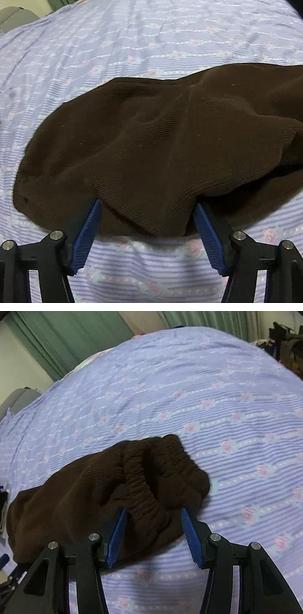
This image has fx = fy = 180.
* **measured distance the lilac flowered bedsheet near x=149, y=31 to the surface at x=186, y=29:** 9.3 cm.
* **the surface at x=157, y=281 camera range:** 16.1 cm.
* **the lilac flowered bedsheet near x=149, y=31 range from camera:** 37.2 cm.
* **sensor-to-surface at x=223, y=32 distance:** 32.2 cm.
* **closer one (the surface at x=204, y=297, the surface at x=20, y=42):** The surface at x=204, y=297.
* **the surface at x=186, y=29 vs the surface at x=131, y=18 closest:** The surface at x=186, y=29.
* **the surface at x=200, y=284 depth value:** 14.9 cm.
